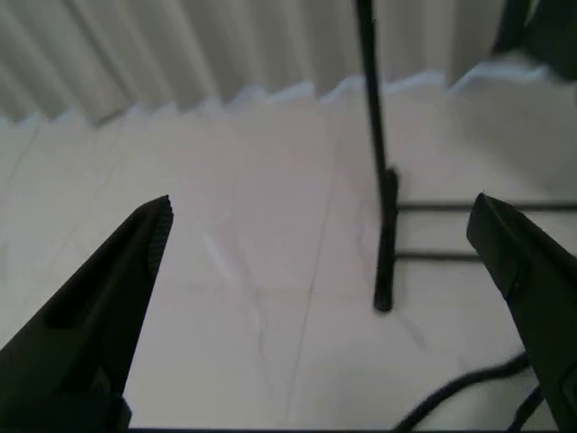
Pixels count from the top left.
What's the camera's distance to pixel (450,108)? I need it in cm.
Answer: 116.9
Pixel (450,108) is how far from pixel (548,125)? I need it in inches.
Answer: 10.3
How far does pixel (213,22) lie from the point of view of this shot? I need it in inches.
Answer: 49.7
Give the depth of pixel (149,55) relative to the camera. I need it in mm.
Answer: 1352
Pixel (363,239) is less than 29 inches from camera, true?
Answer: Nope.
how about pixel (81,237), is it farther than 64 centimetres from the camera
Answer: Yep.
